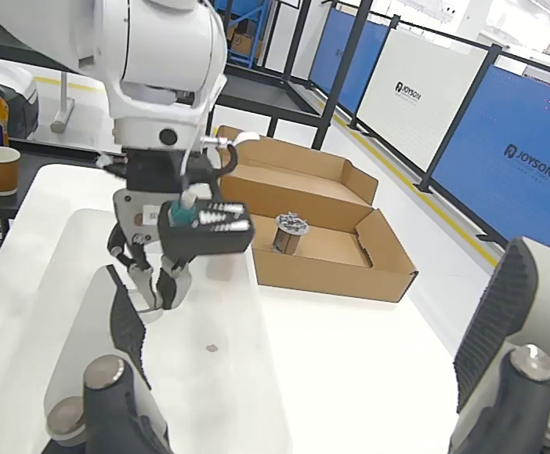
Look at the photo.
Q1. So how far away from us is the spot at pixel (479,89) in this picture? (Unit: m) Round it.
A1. 2.51 meters

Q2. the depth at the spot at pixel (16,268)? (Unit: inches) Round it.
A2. 18 inches

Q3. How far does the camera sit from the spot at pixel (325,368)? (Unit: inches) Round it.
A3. 17 inches

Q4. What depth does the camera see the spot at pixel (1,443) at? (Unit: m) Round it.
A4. 0.30 meters

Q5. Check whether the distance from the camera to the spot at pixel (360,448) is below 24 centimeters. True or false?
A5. false

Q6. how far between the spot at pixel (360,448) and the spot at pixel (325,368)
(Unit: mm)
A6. 94 millimeters

